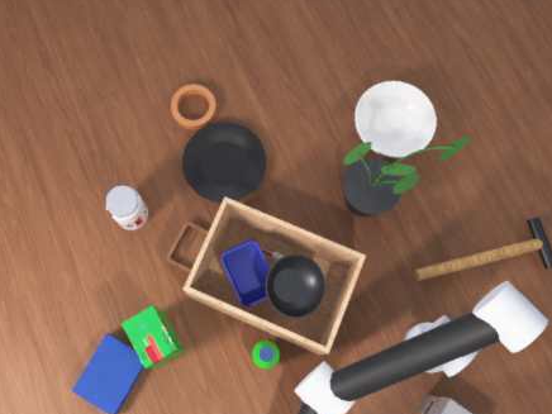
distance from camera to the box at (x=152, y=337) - 1.27 m.
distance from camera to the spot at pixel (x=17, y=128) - 1.52 m.
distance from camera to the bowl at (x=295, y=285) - 1.34 m.
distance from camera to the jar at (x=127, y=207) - 1.35 m.
